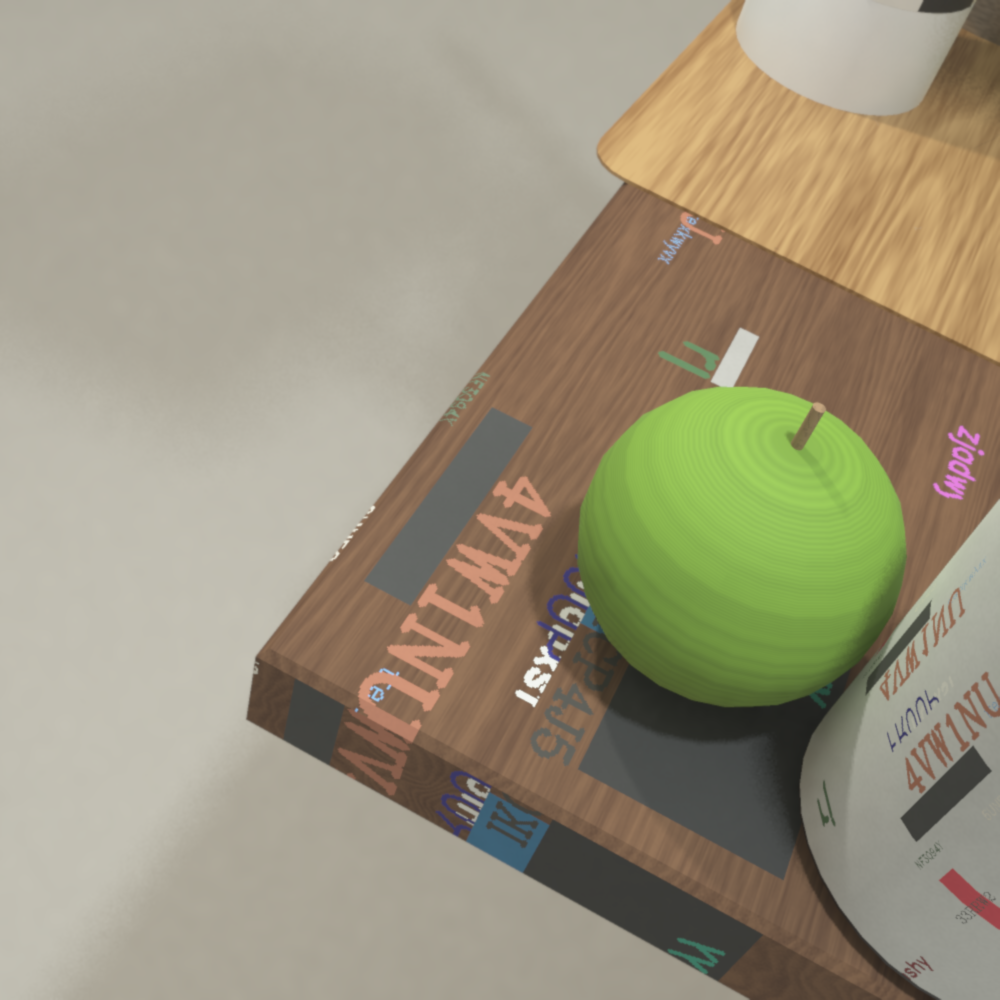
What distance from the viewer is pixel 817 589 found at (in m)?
0.225

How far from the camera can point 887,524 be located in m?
0.235

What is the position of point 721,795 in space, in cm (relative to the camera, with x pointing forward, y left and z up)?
(25.2, -4.5, -6.0)

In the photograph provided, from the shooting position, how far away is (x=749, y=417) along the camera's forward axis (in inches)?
9.36

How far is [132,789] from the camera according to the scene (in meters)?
0.958

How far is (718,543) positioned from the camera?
0.225 meters

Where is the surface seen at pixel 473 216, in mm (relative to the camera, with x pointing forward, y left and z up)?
(1537, 33, 349)

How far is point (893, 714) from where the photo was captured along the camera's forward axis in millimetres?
218

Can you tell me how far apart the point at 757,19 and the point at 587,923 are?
724 millimetres

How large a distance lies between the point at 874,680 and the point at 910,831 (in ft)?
0.094

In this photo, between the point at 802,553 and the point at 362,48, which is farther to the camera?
the point at 362,48

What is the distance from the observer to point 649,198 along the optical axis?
1.269ft

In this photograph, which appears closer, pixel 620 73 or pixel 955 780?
pixel 955 780

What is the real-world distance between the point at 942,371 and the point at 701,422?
156mm

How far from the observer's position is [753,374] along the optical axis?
342 mm

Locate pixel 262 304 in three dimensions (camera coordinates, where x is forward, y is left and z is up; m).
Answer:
(1.347, 0.256, 0.211)

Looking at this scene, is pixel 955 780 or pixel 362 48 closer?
pixel 955 780

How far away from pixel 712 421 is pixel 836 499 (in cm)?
2.7

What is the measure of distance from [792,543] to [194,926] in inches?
31.10

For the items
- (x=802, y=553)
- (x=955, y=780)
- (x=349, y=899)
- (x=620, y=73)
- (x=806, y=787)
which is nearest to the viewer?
(x=955, y=780)

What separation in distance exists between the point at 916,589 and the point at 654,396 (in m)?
0.081

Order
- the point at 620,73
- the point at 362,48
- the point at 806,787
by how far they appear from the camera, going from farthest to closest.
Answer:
1. the point at 620,73
2. the point at 362,48
3. the point at 806,787

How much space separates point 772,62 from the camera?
1.480ft
